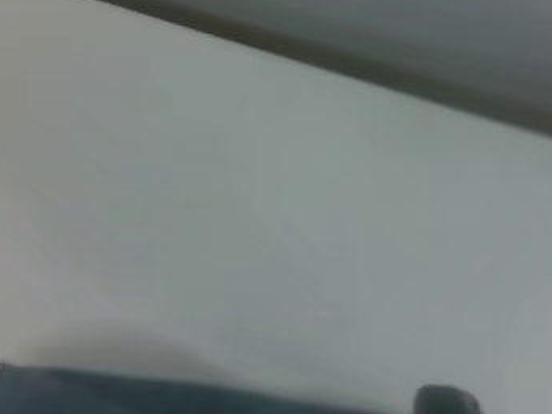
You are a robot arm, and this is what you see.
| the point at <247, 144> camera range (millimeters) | 550 |
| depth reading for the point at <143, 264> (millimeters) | 530 |
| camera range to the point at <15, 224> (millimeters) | 567 |
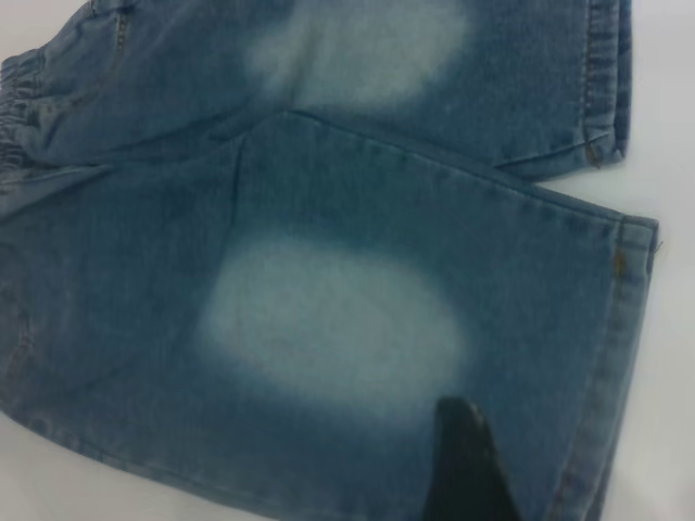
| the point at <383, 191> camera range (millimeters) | 395 |
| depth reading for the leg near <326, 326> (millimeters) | 387 |
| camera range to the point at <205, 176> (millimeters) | 447 |
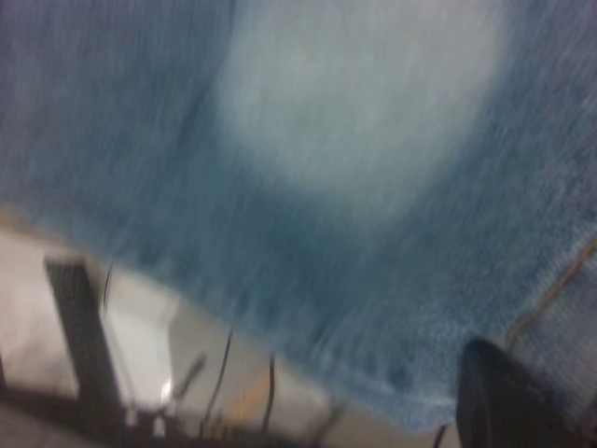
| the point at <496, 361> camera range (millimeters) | 112 |
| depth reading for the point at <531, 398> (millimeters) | 99 |
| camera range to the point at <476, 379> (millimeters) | 110 |
